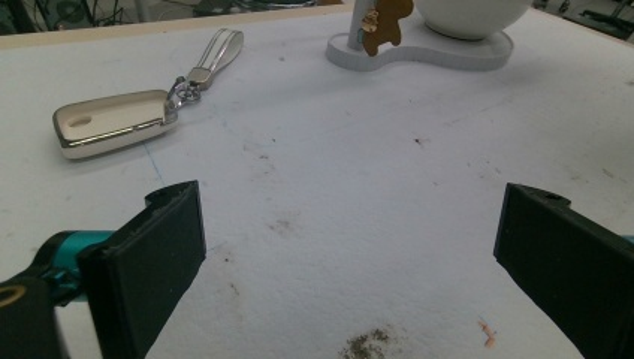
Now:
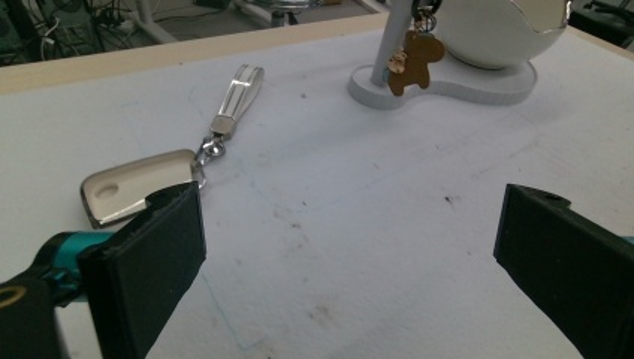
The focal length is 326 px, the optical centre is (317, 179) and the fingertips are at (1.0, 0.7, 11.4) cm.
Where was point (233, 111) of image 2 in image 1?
[210, 65]
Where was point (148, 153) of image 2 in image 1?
[123, 92]
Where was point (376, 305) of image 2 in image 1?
[337, 221]
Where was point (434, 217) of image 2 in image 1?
[403, 154]
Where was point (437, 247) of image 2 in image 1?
[404, 178]
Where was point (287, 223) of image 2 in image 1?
[256, 155]
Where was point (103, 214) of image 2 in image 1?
[75, 138]
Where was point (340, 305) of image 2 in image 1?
[301, 220]
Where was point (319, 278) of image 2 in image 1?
[282, 199]
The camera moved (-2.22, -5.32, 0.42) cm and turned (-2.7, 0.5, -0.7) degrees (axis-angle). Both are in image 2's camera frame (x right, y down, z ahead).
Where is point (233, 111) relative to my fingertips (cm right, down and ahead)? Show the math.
Match in image 1: (210, 65)
Lens distortion: small
With the camera's turn undone = (210, 65) rotated by (2.7, -0.5, 0.7) degrees = (206, 46)
Disparity in y = 46 - 111 = -65 px
Pixels from centre = 46 - 179 = -133 px
Depth = (focal length * move down - pixels from centre * move ahead) / disparity = (326 * (-5.32) - (-133) * 0.42) / (-65) = (-1734.32 - (-55.86)) / (-65) = -1678.46 / (-65) = 25.8 cm
Right of the camera = (x - centre x) * depth / focal length = (233 - 317) * 25.8 / 326 = -6.6 cm
Down from the camera = (y - centre y) * depth / focal length = (111 - 179) * 25.8 / 326 = -5.4 cm
Offset = (right, down, depth) - fingertips = (-6.6, -5.4, 25.8) - (1.0, 0.7, 11.4) = (-7.6, -6.1, 14.4) cm
Between the fingers? no
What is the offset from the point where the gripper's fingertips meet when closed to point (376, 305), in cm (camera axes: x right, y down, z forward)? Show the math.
Match in image 1: (337, 221)
Lens distortion: small
With the camera's turn undone = (337, 221) rotated by (2.7, -0.5, 0.7) degrees = (334, 206)
Disparity in y = 206 - 305 = -99 px
Pixels from centre = 206 - 179 = 27 px
Depth = (focal length * move down - pixels from centre * move ahead) / disparity = (326 * (-5.32) - 27 * 0.42) / (-99) = (-1734.32 - 11.34) / (-99) = -1745.66 / (-99) = 17.6 cm
Right of the camera = (x - centre x) * depth / focal length = (376 - 317) * 17.6 / 326 = 3.2 cm
Down from the camera = (y - centre y) * depth / focal length = (305 - 179) * 17.6 / 326 = 6.8 cm
Offset = (right, down, depth) - fingertips = (3.2, 6.8, 17.6) - (1.0, 0.7, 11.4) = (2.2, 6.1, 6.2) cm
Between the fingers? no
